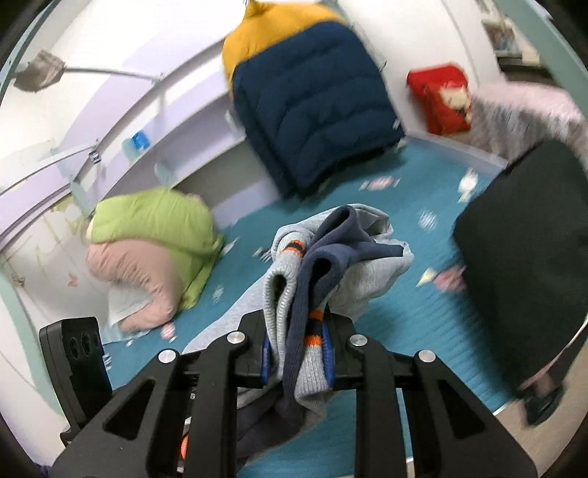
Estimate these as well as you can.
**Quick one: depth of the point at (268, 218)? I need it in centimetres. Answer in a sentence.**
The point at (268, 218) appears at a camera distance of 104 cm.

**What depth would a depth sensor at the camera report for the point at (182, 174)? I need it in centimetres. Answer in a sentence.**
The estimated depth of the point at (182, 174) from the camera is 101 cm.

**Looking at this photo, what's the depth of the point at (458, 317)? I need it in centimetres. Answer in a sentence.**
The camera sees the point at (458, 317) at a depth of 31 cm.

**distance camera the point at (273, 307)
I need it in centimetres. Answer in a sentence.**
The camera sees the point at (273, 307) at a depth of 8 cm.

